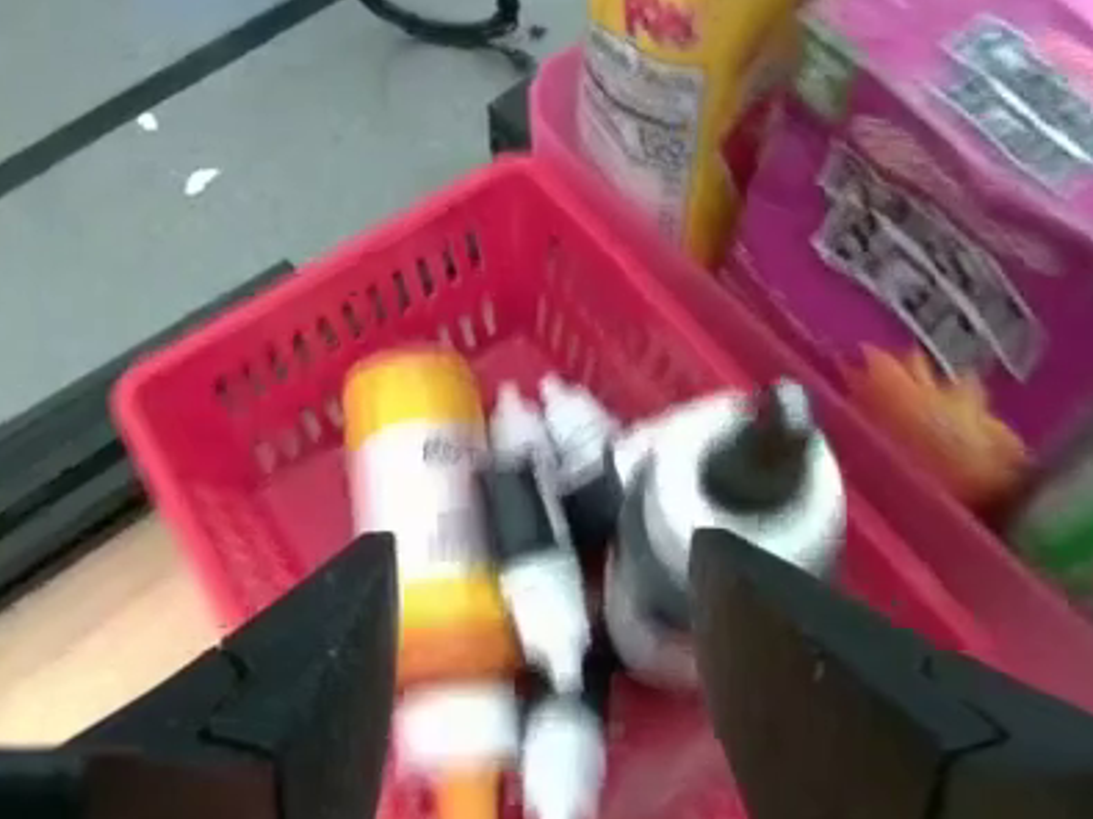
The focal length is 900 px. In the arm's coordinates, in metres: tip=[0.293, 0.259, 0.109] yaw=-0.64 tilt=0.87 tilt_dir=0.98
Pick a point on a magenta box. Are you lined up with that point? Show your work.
Magenta box: at (1000, 175)
Where the gripper would land if it went straight down: (534, 701)
Offset right in the image ≈ 0.066 m
Offset up in the image ≈ 0.050 m
Image right, in the arm's axes = (cos(yaw), sin(yaw)) = (cos(-0.64), sin(-0.64)) = (0.802, -0.597)
Image up, in the arm's axes = (-sin(yaw), cos(yaw)) = (0.597, 0.802)
Move = offset right × image right + offset up × image up = 0.066 × (0.802, -0.597) + 0.050 × (0.597, 0.802) = (0.083, 0.001) m
New position = tip + move = (0.293, 0.259) + (0.083, 0.001) = (0.376, 0.260) m
Distance to move = √(0.083² + 0.001²) = 0.083 m
Lined up (within 0.02 m)? 0.083 ≥ 0.02, so no
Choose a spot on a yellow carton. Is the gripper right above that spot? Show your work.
Yellow carton: at (671, 23)
Where the gripper would land if it went straight down: (534, 701)
Offset right in the image ≈ 0.027 m
Offset up in the image ≈ 0.094 m
Image right, in the arm's axes = (cos(yaw), sin(yaw)) = (cos(-0.64), sin(-0.64)) = (0.802, -0.597)
Image up, in the arm's axes = (-sin(yaw), cos(yaw)) = (0.597, 0.802)
Move = offset right × image right + offset up × image up = 0.027 × (0.802, -0.597) + 0.094 × (0.597, 0.802) = (0.078, 0.059) m
New position = tip + move = (0.293, 0.259) + (0.078, 0.059) = (0.371, 0.318) m
Distance to move = √(0.078² + 0.059²) = 0.098 m
Lined up (within 0.02 m)? 0.098 ≥ 0.02, so no
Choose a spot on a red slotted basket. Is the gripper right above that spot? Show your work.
Red slotted basket: at (311, 372)
Where the gripper would land if it went straight down: (534, 701)
Offset right in the image ≈ -0.050 m
Offset up in the image ≈ 0.077 m
Image right, in the arm's axes = (cos(yaw), sin(yaw)) = (cos(-0.64), sin(-0.64)) = (0.802, -0.597)
Image up, in the arm's axes = (-sin(yaw), cos(yaw)) = (0.597, 0.802)
Move = offset right × image right + offset up × image up = -0.050 × (0.802, -0.597) + 0.077 × (0.597, 0.802) = (0.006, 0.092) m
New position = tip + move = (0.293, 0.259) + (0.006, 0.092) = (0.299, 0.351) m
Distance to move = √(0.006² + 0.092²) = 0.092 m
Lined up (within 0.02 m)? 0.092 ≥ 0.02, so no
